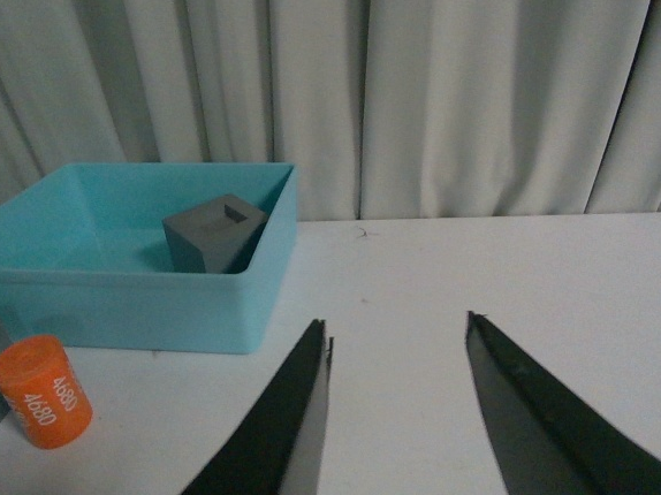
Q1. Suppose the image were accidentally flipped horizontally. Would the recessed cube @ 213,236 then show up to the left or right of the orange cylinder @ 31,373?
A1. Left

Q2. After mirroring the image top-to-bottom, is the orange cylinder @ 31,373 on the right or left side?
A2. Left

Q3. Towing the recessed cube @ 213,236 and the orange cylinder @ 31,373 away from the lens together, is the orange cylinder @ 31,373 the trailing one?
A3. Yes

